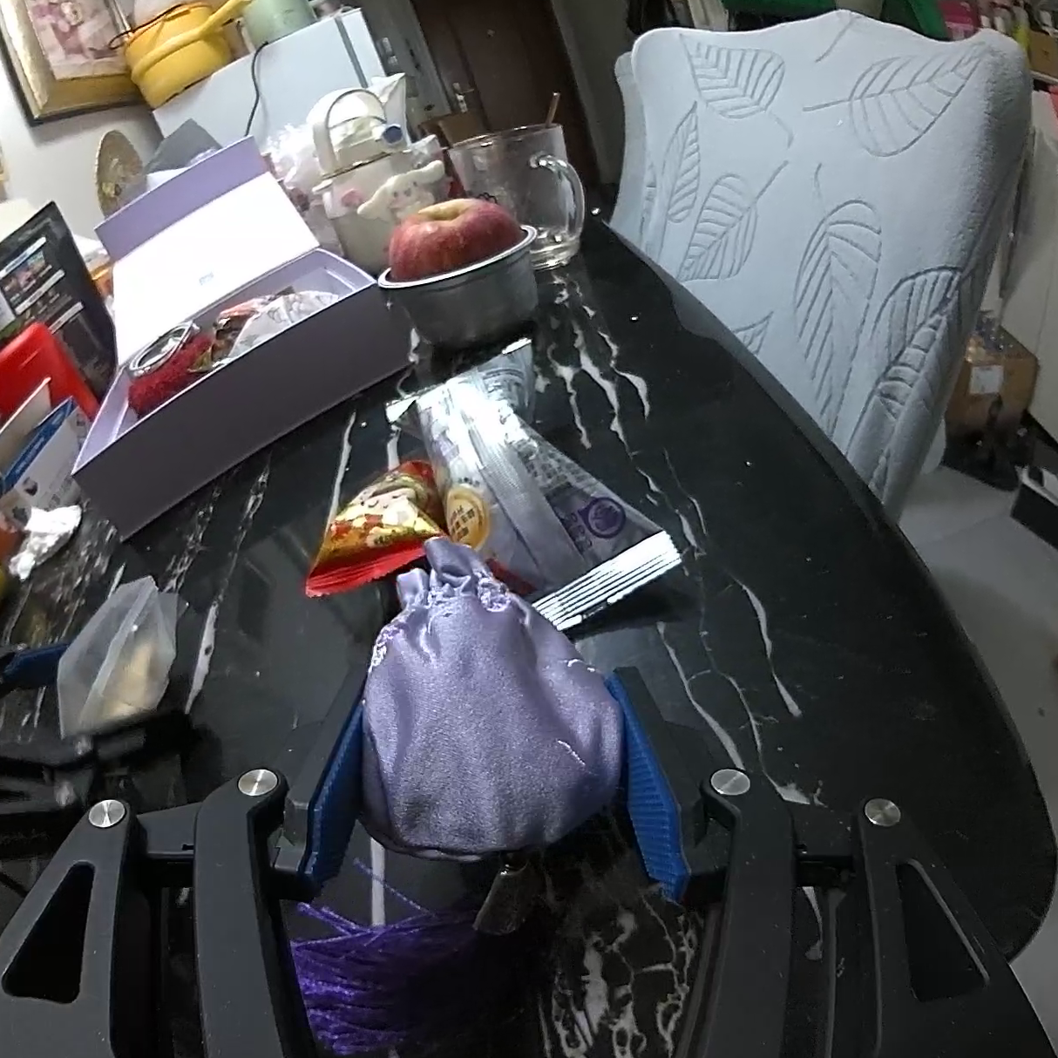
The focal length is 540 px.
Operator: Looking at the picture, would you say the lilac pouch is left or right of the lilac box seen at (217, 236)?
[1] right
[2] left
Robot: 1
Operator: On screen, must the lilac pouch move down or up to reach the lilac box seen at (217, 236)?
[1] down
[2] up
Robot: 2
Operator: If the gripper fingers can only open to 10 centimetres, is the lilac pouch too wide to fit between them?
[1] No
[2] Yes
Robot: 1
